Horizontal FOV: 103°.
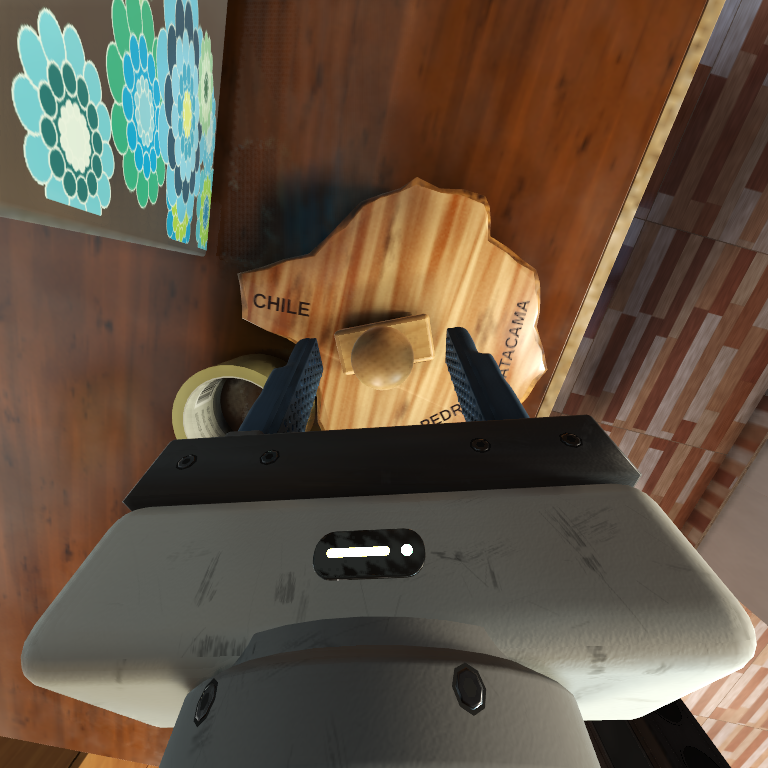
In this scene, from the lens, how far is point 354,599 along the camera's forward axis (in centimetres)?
4.6

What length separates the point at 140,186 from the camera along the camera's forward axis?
0.10 meters

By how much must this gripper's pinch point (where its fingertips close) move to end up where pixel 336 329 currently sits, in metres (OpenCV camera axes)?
(-0.032, -0.019, 0.046)

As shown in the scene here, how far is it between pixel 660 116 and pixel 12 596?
0.74 meters

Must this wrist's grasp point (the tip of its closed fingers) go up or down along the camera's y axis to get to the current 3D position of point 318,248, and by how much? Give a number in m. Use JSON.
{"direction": "up", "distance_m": 0.070}

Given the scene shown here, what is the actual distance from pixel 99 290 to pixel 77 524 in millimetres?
241

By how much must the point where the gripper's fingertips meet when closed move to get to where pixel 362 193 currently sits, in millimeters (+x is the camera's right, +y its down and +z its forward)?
(-15, -122, 59)

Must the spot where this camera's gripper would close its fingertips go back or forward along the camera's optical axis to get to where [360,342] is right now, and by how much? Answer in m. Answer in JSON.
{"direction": "back", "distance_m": 0.022}

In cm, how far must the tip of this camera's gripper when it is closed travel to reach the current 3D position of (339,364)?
6.1

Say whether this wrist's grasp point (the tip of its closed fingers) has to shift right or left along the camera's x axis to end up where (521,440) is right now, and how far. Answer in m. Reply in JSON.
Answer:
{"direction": "right", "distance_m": 0.033}

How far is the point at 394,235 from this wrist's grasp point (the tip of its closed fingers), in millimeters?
82

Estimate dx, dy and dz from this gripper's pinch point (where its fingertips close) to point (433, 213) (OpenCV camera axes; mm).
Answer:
(32, -88, 26)

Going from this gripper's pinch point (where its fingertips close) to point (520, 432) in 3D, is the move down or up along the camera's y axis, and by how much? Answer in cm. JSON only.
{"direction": "down", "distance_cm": 3.0}

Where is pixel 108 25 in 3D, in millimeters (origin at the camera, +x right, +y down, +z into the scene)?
(-63, -82, 69)

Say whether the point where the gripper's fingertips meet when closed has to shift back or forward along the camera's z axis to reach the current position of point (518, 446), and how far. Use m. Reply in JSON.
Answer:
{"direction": "back", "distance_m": 0.093}

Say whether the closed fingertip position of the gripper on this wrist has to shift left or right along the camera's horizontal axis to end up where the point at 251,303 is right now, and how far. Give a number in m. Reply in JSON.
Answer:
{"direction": "left", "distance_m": 0.090}

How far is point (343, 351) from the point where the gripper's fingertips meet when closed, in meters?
0.04

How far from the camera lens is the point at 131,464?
0.942 feet

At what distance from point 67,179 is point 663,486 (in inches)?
61.78

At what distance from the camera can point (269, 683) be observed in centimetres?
3.5
